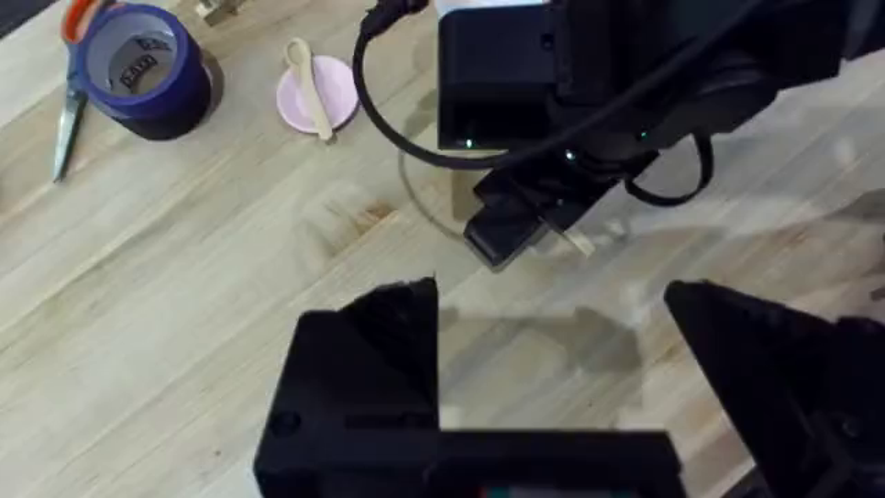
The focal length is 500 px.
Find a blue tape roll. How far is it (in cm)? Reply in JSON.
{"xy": [143, 78], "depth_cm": 50.4}
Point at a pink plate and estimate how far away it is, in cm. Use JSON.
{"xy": [333, 75], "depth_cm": 48.6}
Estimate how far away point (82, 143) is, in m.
0.495
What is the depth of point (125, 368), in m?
0.451
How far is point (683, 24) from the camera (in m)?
0.199
